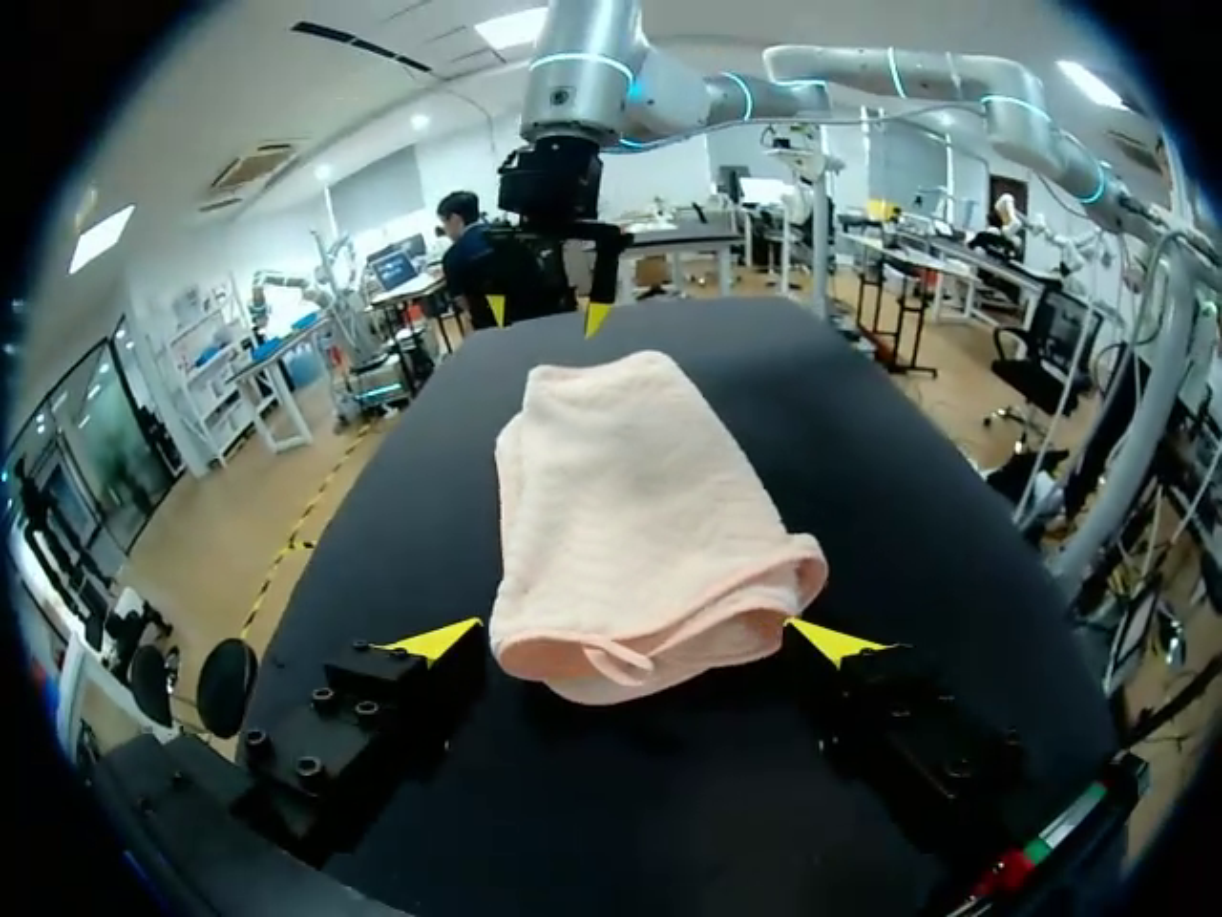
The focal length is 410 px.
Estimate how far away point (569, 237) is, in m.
0.304
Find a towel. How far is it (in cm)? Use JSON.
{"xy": [638, 518], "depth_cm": 25.9}
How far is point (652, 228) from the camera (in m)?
1.876
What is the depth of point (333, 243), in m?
2.026
